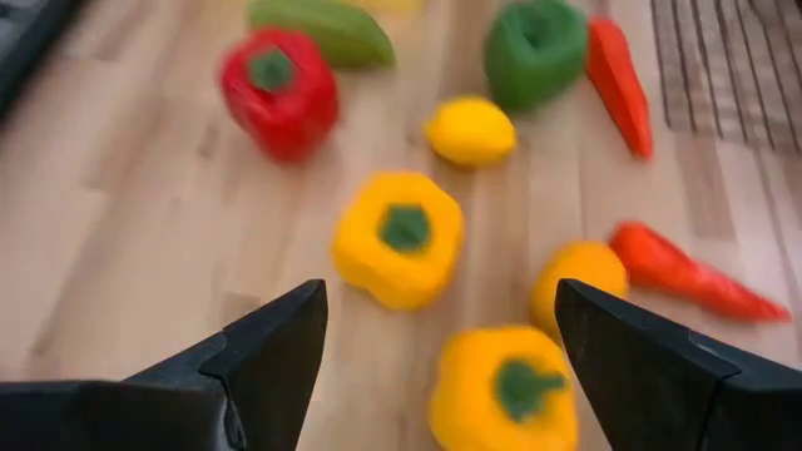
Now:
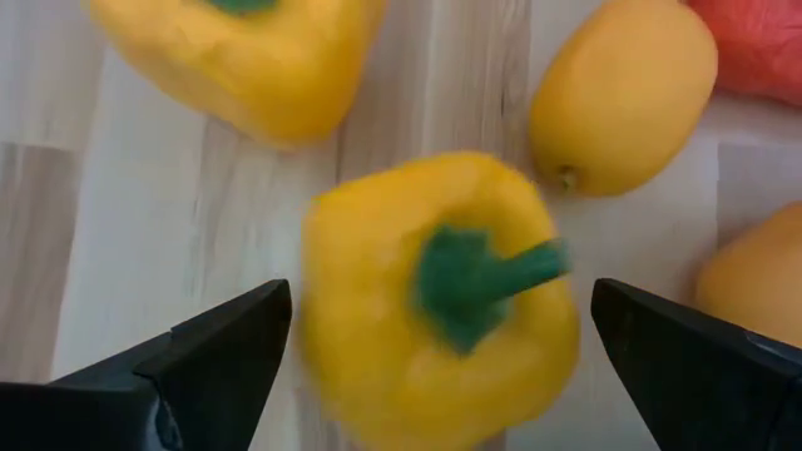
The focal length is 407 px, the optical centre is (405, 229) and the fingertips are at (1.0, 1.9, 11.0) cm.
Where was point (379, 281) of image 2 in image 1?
[483, 382]
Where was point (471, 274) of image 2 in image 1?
[523, 383]
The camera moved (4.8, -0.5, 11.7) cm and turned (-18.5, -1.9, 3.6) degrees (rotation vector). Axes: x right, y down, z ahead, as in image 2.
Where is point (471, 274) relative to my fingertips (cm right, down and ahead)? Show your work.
Match in image 1: (523, 383)
Lens distortion: too large to triangulate
Depth by eye ≈ 9.3 cm
Right of the camera = (x - centre x) · depth / focal length = (471 - 405) · 9.3 / 407 = 1.5 cm
Down from the camera = (y - centre y) · depth / focal length = (274 - 229) · 9.3 / 407 = 1.0 cm
From the fingertips = (right, down, depth) - fingertips = (1.5, 1.0, 9.3) - (1.0, 1.9, 11.0) = (0.5, -0.9, -1.7) cm
Between the fingers? maybe
